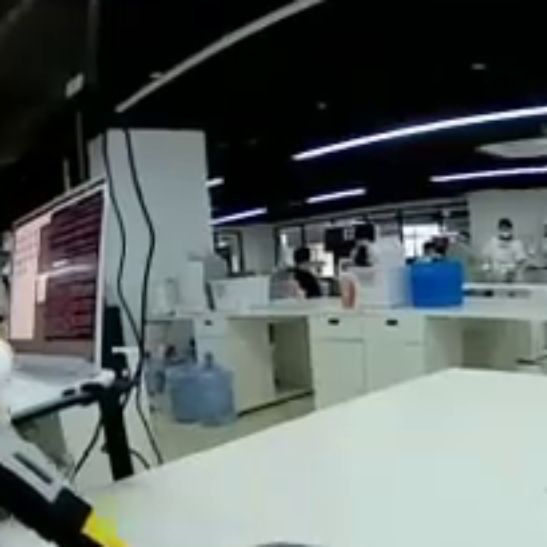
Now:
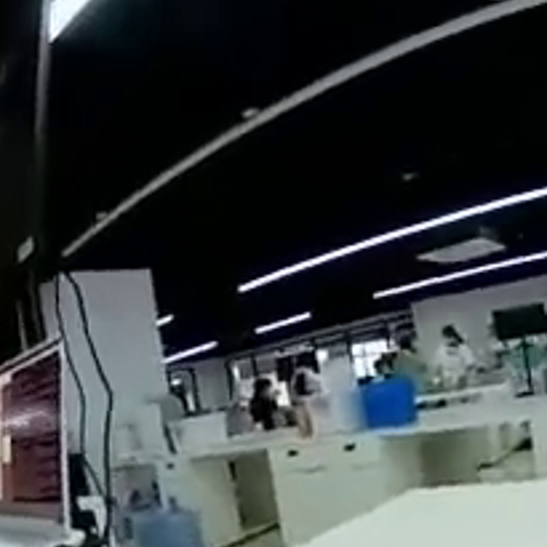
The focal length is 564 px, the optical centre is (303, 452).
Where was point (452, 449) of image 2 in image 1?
[494, 338]
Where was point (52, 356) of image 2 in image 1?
[95, 195]
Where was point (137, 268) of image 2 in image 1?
[191, 129]
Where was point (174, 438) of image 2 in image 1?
[215, 296]
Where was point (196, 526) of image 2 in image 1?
[229, 386]
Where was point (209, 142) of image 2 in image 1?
[274, 10]
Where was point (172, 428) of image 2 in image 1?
[213, 285]
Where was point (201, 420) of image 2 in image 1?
[244, 281]
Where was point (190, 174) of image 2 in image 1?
[252, 40]
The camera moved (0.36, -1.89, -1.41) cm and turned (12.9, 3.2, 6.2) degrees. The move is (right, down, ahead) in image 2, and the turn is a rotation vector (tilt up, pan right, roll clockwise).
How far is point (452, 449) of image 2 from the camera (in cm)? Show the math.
Match in image 1: (494, 338)
Lens distortion: too large to triangulate
Depth ≈ 325.7 cm
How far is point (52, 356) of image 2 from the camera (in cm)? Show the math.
Match in image 1: (95, 195)
Lens distortion: too large to triangulate
Depth ≈ 64.5 cm
